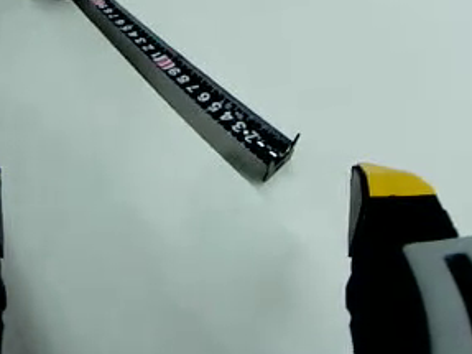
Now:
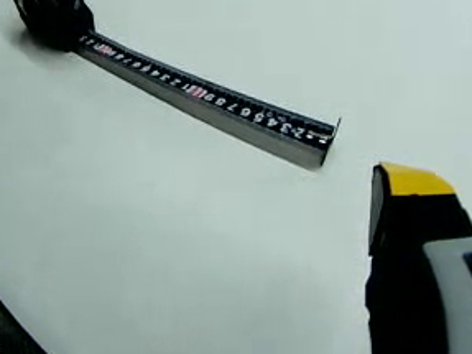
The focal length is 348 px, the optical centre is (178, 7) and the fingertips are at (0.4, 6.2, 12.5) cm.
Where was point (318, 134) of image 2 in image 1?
[270, 145]
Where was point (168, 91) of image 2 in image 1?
[139, 55]
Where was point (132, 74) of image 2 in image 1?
[113, 31]
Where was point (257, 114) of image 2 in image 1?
[215, 102]
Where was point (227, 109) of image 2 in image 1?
[186, 89]
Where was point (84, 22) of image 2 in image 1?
out of view
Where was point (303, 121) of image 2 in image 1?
[260, 124]
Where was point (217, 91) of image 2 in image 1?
[185, 67]
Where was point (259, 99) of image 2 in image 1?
[223, 87]
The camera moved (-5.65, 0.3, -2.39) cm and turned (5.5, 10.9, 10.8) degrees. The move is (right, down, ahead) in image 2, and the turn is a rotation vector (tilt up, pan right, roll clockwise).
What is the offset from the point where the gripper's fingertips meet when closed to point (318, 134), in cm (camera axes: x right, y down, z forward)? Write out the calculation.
Same point in image 1: (270, 145)
Lens distortion: too large to triangulate
Estimated depth ≈ 19.5 cm
Right of the camera ≈ 8.8 cm
Down from the camera ≈ 8.0 cm
Offset = (right, down, depth) − fingertips = (8.8, 8.0, 19.5) − (0.4, 6.2, 12.5) = (8.4, 1.8, 7.0) cm
Would closing now pinch that exact spot? no
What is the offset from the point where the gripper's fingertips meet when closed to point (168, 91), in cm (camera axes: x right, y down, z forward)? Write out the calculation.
Same point in image 1: (139, 55)
Lens distortion: small
With the camera's turn undone = (139, 55) rotated by (-5.5, -10.9, -10.8) degrees = (82, 105)
Shift in x = 82 − 168 = -86 px
Pixels from centre = 82 − 178 = -96 px
Depth = (focal length × move right − pixels from centre × move ahead) / shift = (348 × (-5.65) − (-96) × (-2.39)) / (-86) = (-1966.2 − 229.44) / (-86) = -2195.64 / (-86) = 25.5 cm
Right of the camera = (x − centre x) × depth / focal length = (168 − 178) × 25.5 / 348 = -0.7 cm
Down from the camera = (y − centre y) × depth / focal length = (91 − 7) × 25.5 / 348 = 6.2 cm
Offset = (right, down, depth) − fingertips = (-0.7, 6.2, 25.5) − (0.4, 6.2, 12.5) = (-1.1, 0.0, 13.0) cm
Would closing now pinch that exact spot? no
